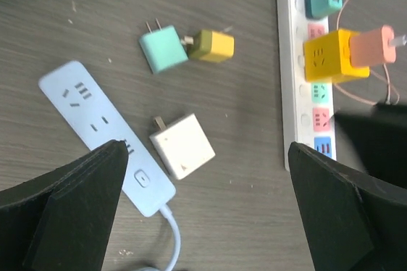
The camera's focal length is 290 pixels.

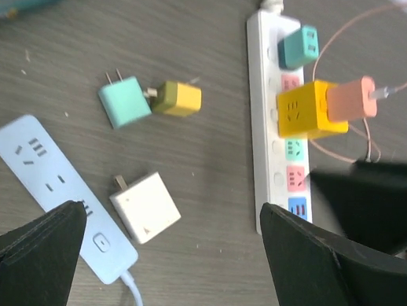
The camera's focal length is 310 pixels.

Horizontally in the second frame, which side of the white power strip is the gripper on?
right
